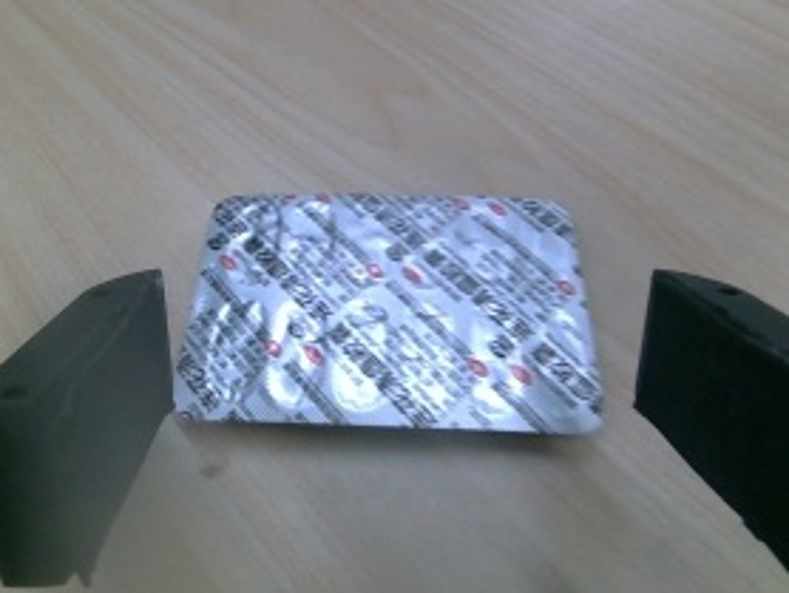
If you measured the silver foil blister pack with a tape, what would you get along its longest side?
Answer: It's about 8.4 centimeters long.
